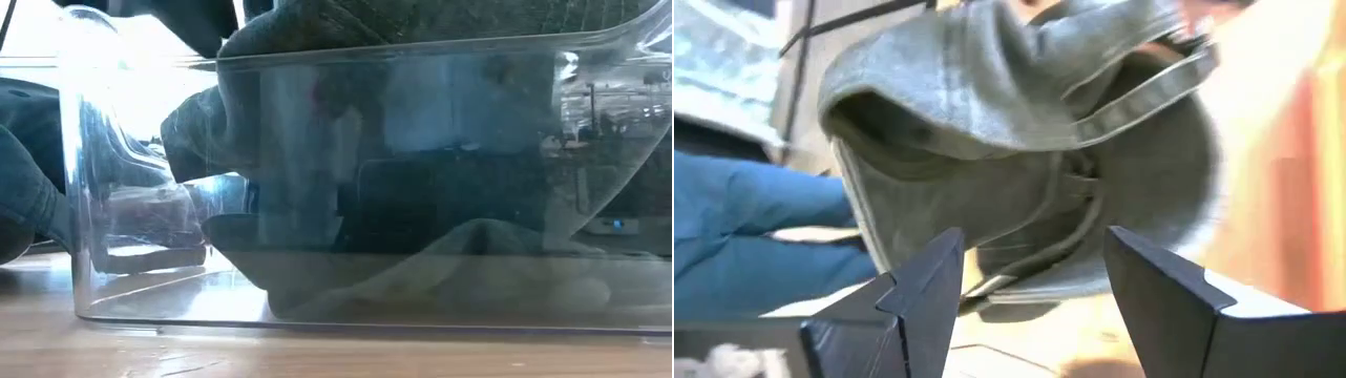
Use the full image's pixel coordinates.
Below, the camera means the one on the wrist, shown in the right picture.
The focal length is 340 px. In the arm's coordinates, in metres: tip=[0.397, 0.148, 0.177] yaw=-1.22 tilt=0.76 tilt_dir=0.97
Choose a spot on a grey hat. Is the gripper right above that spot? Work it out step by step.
Grey hat: pixel (1020, 137)
Where the gripper would land: (1134, 261)
Gap right in the image ≈ -0.026 m
Gap up in the image ≈ 0.055 m
Image right, in the arm's axes = (cos(yaw), sin(yaw)) = (cos(-1.22), sin(-1.22)) = (0.344, -0.939)
Image up, in the arm's axes = (-sin(yaw), cos(yaw)) = (0.939, 0.344)
Move = gap right × image right + gap up × image up = -0.026 × (0.344, -0.939) + 0.055 × (0.939, 0.344) = (0.043, 0.043) m
Target = tip + move = (0.397, 0.148) + (0.043, 0.043) = (0.440, 0.191) m
Length of the move = √(0.043² + 0.043²) = 0.061 m
Lined up (within 0.02 m)? 0.061 ≥ 0.02, so no
